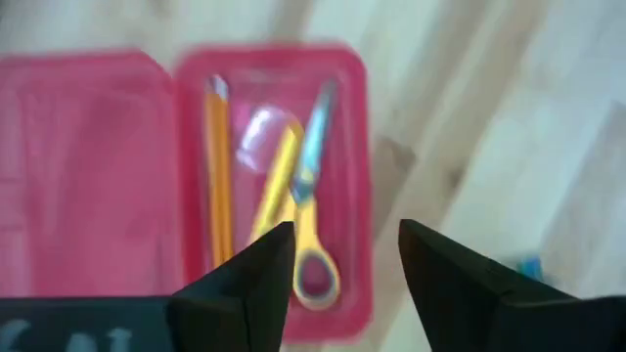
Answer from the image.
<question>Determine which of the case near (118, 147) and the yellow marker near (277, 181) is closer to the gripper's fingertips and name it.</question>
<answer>yellow marker</answer>
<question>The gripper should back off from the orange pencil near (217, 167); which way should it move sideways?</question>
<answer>right</answer>
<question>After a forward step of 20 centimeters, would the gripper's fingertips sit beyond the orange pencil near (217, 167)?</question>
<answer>Yep</answer>
